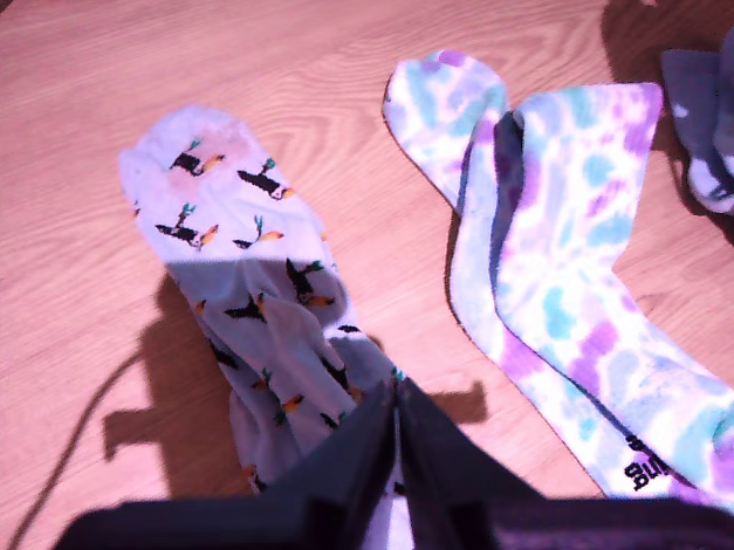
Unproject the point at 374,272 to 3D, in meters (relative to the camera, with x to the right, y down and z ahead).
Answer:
(0.004, -0.002, 0.301)

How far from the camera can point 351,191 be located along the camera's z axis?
1.031ft

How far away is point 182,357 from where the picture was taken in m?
0.274

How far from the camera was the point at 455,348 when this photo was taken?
29.2 centimetres

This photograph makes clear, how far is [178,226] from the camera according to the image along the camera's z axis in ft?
0.869

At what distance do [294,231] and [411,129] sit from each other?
0.346ft

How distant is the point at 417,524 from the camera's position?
0.343 feet

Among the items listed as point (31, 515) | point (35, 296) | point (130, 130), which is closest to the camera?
point (31, 515)

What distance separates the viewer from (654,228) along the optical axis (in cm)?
32.8

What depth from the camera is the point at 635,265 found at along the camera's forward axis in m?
0.319

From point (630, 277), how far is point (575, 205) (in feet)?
0.245

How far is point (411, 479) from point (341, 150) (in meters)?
0.246

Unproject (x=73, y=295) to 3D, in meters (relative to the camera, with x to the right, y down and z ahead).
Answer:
(-0.152, 0.011, 0.278)

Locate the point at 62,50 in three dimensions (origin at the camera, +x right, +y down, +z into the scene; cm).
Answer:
(-18.1, -13.3, 32.1)

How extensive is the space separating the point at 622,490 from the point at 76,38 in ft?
1.304

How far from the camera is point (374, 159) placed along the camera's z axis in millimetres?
322

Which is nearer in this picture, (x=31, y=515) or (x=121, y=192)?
(x=31, y=515)

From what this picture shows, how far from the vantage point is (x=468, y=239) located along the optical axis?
0.940 feet

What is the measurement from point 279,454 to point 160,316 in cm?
9.7

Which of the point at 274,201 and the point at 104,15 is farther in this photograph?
the point at 104,15

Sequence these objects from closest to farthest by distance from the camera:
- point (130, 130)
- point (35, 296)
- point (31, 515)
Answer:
point (31, 515) → point (35, 296) → point (130, 130)

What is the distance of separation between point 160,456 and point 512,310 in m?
0.194
